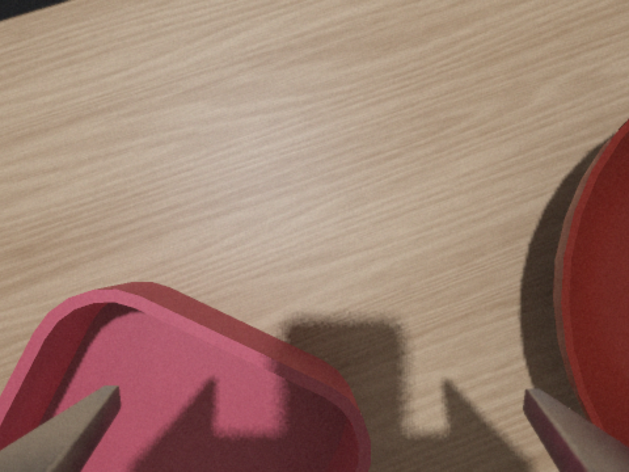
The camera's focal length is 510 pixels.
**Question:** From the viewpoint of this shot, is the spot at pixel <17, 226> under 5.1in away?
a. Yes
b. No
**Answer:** b

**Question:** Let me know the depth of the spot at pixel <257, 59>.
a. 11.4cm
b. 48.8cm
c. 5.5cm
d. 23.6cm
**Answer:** d

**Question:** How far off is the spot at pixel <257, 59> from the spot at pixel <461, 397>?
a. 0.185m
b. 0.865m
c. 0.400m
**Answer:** a

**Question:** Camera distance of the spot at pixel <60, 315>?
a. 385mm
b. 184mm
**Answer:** b

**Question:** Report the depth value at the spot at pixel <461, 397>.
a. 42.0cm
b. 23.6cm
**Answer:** b

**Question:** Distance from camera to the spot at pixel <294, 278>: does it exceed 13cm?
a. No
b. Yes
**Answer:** b

